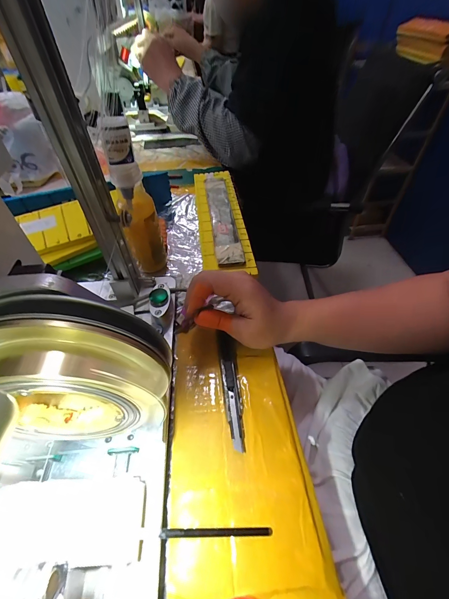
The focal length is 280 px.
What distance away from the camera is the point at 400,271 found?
1597 millimetres

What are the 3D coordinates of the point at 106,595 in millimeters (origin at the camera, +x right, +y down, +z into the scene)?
(-85, 213, 203)

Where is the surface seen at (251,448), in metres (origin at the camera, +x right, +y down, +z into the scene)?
(0.027, 0.148, 0.279)

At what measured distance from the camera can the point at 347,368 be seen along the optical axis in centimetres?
46.7

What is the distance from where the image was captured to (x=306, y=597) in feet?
0.696

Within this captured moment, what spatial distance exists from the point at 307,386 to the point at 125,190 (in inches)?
15.28

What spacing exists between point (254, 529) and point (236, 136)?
707 mm

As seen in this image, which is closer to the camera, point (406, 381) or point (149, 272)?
point (406, 381)

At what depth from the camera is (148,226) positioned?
397mm

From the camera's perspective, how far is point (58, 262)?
44.2 centimetres

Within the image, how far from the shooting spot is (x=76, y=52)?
27.36 inches

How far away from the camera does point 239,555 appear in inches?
9.02

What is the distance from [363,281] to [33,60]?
173.3 cm

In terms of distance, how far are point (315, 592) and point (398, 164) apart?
149.7cm

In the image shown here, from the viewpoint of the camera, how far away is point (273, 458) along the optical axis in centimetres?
27.3

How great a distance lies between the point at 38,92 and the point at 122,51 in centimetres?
78.0

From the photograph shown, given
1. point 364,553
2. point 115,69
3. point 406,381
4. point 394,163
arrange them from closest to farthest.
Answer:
point 364,553 → point 406,381 → point 115,69 → point 394,163

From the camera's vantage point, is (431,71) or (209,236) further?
(431,71)

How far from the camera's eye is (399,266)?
5.212 ft

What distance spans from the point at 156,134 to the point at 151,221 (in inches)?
23.37

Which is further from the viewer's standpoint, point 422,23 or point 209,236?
point 422,23

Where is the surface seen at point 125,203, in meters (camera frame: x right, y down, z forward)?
(-0.136, -0.131, 0.388)

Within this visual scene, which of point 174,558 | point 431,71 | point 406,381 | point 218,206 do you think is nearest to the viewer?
point 174,558
